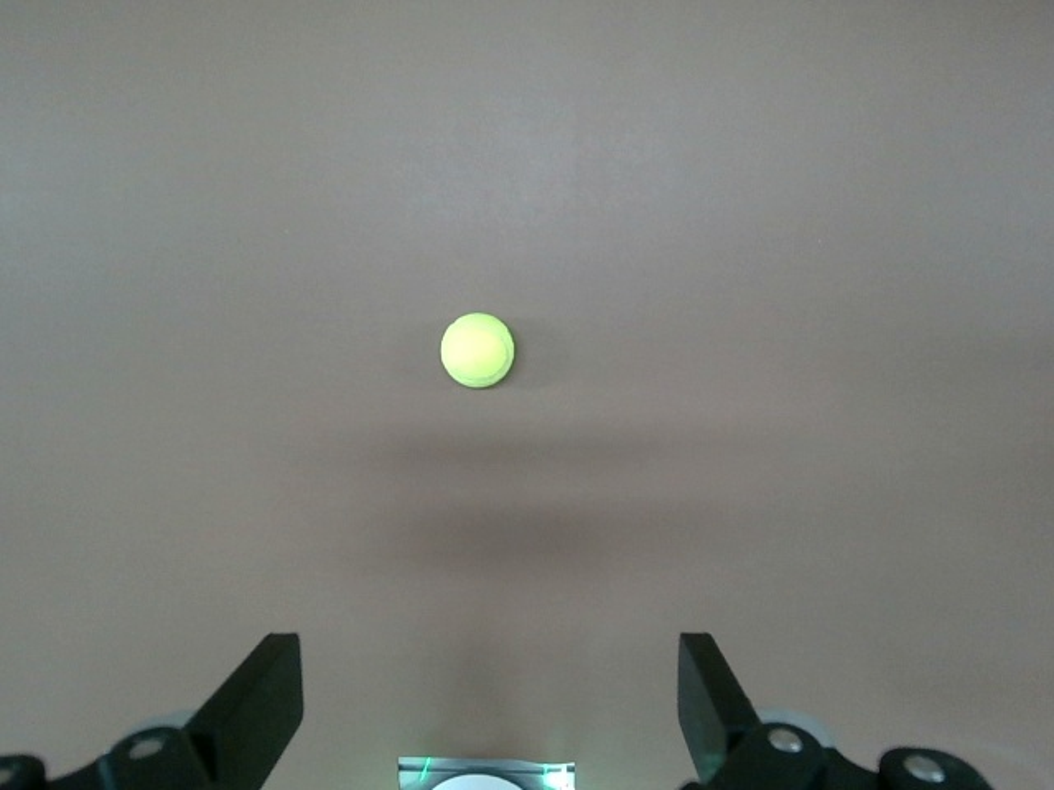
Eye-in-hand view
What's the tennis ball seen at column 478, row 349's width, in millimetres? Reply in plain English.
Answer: Something like 64 mm.
